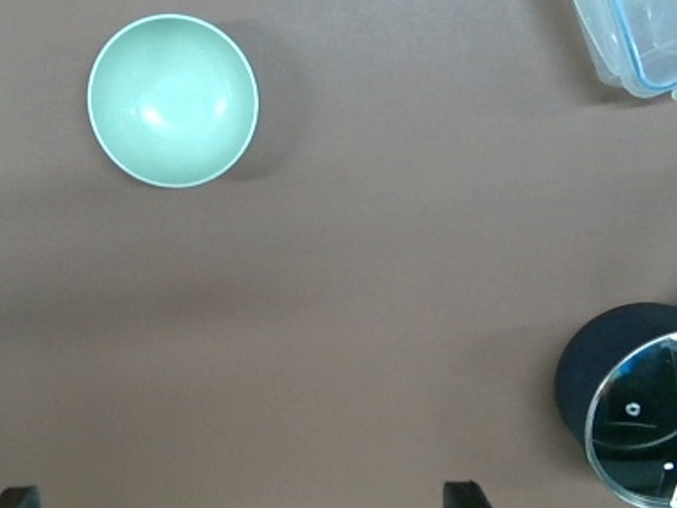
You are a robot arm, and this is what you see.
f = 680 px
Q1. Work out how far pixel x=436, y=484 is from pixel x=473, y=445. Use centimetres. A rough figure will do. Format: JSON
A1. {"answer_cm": 6}

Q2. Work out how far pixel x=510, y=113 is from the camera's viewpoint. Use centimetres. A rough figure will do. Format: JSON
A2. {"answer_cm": 60}

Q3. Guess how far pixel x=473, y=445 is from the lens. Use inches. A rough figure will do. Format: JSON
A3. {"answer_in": 27}

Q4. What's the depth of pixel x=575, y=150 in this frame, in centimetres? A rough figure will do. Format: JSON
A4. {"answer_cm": 61}

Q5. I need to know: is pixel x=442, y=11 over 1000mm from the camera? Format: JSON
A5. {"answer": false}

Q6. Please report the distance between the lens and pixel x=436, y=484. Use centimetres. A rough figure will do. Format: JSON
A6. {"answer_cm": 69}

